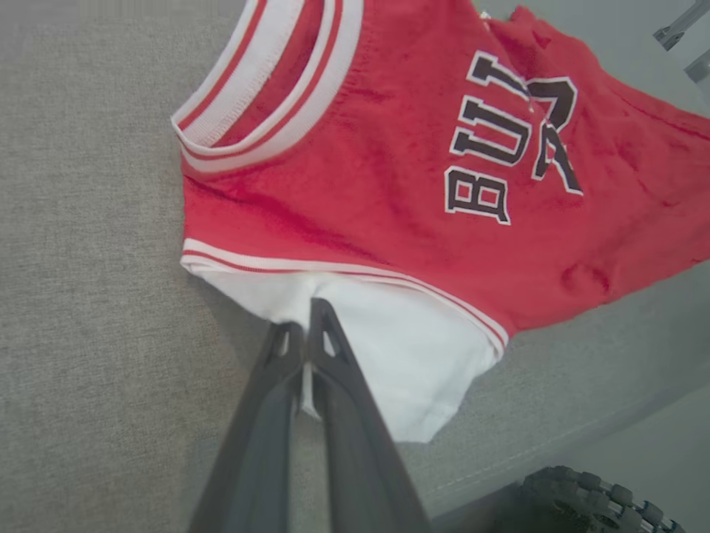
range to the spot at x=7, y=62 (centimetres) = 16
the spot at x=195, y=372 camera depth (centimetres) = 15
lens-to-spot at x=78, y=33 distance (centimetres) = 19
